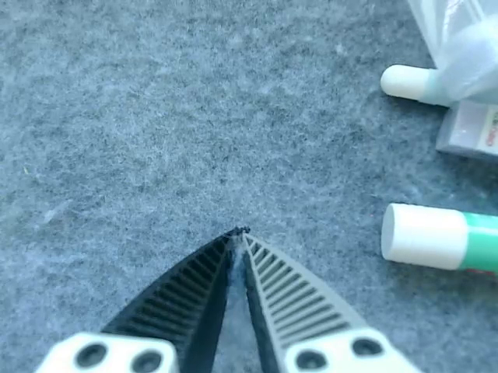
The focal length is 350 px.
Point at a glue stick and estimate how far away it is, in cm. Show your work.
Position in the image: (444, 237)
Edge pixels: (437, 268), (444, 209)
Span in the image = sqrt((444 - 437)^2 + (268 - 209)^2) = 59 px
Real span: about 1.9 cm
Depth = focal length * real span / span in the image = 350 * 1.9 / 59 = 11.3 cm
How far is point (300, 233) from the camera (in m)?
0.132
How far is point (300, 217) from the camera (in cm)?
13.3
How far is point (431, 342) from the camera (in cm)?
12.2
